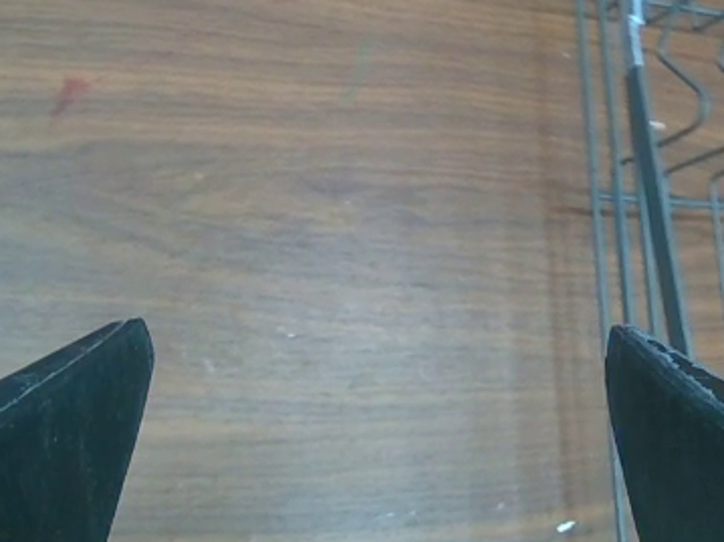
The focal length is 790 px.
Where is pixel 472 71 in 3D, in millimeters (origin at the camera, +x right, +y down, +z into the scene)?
(55, -99, 382)

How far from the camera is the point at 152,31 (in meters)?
0.34

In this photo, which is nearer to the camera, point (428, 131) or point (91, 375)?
point (91, 375)

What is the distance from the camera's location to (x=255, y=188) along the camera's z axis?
342mm

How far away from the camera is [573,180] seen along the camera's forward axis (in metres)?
0.39

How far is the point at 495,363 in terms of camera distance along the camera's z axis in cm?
36.0

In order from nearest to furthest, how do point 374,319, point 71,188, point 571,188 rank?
point 71,188, point 374,319, point 571,188

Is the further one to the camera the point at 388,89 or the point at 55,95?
the point at 388,89

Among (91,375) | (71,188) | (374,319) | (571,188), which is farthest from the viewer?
(571,188)

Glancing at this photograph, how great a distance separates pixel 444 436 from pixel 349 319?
0.07m

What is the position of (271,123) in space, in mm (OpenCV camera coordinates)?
(-40, -66, 349)

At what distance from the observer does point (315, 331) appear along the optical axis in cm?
33.9

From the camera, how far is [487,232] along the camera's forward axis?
14.53 inches

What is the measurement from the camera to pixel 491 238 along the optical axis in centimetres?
36.9

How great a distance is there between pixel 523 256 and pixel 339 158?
9.9 centimetres

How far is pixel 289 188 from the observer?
34.6 centimetres

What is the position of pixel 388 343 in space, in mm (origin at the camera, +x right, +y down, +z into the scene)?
(12, 31, 347)

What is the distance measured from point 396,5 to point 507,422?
0.672ft

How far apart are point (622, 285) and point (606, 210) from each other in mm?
38

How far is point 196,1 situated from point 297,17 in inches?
1.80

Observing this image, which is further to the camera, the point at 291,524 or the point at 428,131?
the point at 428,131

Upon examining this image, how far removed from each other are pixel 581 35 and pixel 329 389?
225mm

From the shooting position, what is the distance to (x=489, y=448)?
352 mm
